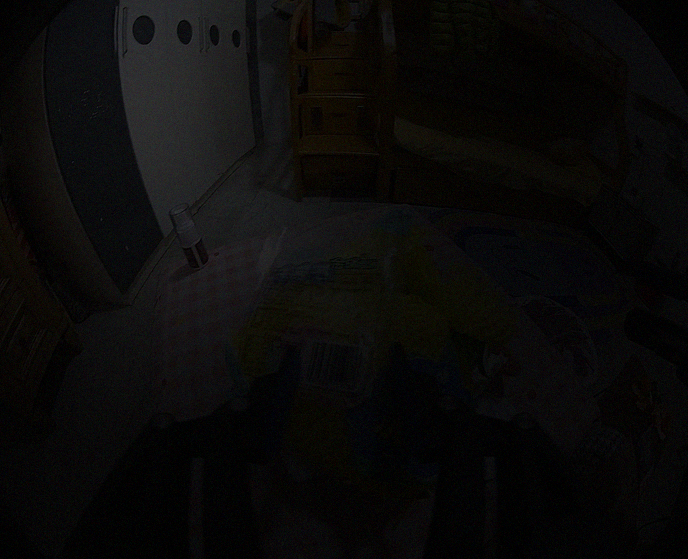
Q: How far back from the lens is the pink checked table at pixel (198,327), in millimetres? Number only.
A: 275
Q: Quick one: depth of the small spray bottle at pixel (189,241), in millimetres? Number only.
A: 316
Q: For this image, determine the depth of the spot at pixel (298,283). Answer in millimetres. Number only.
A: 148
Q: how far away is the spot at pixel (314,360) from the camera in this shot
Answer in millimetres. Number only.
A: 110
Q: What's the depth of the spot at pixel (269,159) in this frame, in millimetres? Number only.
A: 1927
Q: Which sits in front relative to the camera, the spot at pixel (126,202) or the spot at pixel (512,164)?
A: spot at pixel (126,202)
